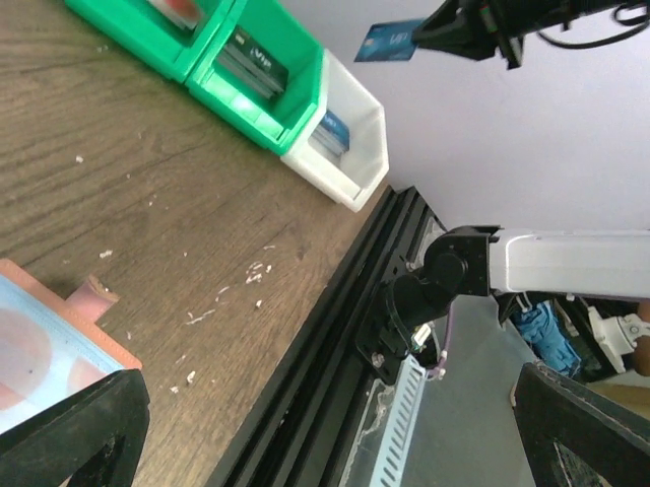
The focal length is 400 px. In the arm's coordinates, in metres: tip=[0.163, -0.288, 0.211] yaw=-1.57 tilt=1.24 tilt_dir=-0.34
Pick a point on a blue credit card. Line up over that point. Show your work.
Blue credit card: pixel (387, 43)
Spot straight below the gripper: (66, 484)
Gap right in the image ~ 0.126 m
Gap up in the image ~ 0.428 m
Image right, in the arm's axes = (cos(yaw), sin(yaw)) = (cos(-1.57), sin(-1.57)) = (0.001, -1.000)
Image up, in the arm's axes = (-sin(yaw), cos(yaw)) = (1.000, 0.001)
Move = gap right * image right + gap up * image up = 0.126 * (0.001, -1.000) + 0.428 * (1.000, 0.001) = (0.428, -0.126) m
Goal = tip + move = (0.163, -0.288) + (0.428, -0.126) = (0.591, -0.414) m
Length of the move = sqrt(0.428**2 + (-0.126)**2) = 0.446 m
Lined up to begin with (within 0.02 m)? 0.446 >= 0.02, so no
